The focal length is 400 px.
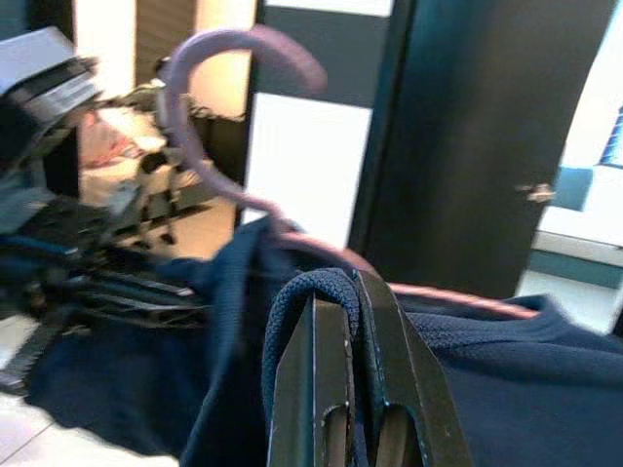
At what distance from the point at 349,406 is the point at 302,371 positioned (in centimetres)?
1.0

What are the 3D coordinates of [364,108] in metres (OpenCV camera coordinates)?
(0.129, -0.306, 0.954)

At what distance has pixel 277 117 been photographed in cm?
98.0

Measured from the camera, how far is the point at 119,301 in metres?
0.164

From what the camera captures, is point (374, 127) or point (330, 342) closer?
point (330, 342)

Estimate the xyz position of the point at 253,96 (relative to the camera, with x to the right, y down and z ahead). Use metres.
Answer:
(-0.143, -0.343, 0.973)

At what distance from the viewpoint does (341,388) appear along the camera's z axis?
0.217 ft

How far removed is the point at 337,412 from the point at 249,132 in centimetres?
98.4

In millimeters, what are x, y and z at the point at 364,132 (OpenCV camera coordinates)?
(129, -251, 963)

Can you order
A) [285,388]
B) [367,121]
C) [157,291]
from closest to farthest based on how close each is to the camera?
[285,388]
[157,291]
[367,121]

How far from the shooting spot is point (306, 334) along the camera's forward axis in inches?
3.03

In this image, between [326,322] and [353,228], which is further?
[353,228]

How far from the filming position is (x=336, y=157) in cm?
97.7

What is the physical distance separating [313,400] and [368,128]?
3.122ft

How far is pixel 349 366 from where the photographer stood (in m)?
0.070

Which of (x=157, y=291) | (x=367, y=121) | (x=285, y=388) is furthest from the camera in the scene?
(x=367, y=121)

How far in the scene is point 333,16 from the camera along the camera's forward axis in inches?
36.32

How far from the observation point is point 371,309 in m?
0.082

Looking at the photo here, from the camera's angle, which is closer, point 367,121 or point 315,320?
point 315,320

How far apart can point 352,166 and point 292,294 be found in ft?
2.980

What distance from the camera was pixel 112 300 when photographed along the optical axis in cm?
16.3

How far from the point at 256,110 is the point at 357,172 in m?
0.295
